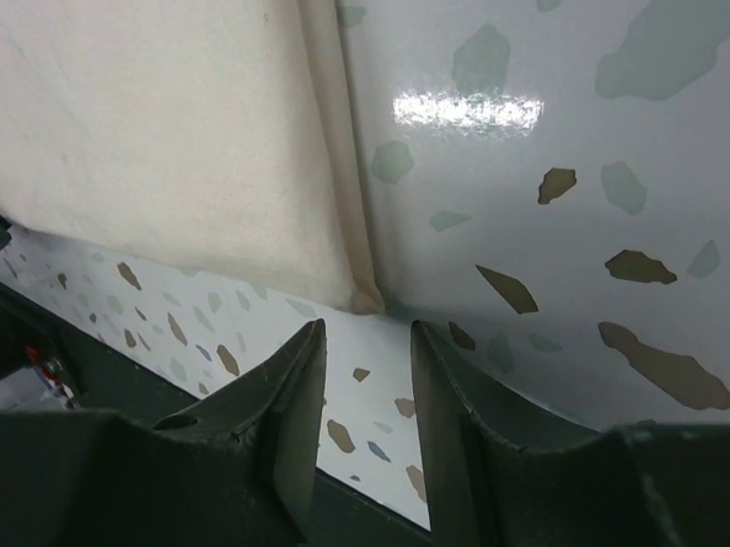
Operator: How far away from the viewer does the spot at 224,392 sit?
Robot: 9.0 centimeters
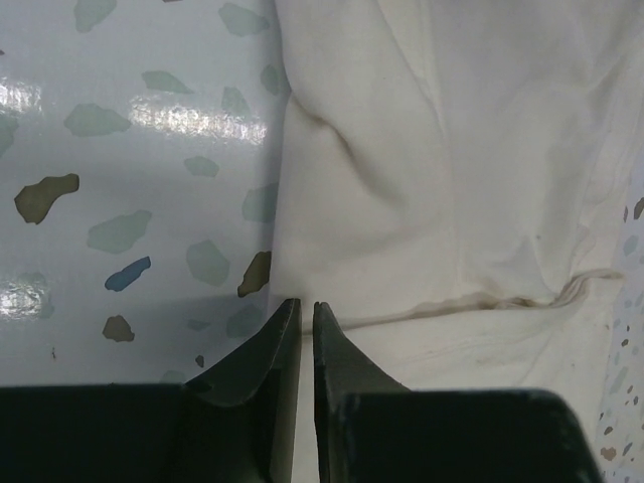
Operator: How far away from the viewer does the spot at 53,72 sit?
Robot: 11.3 centimeters
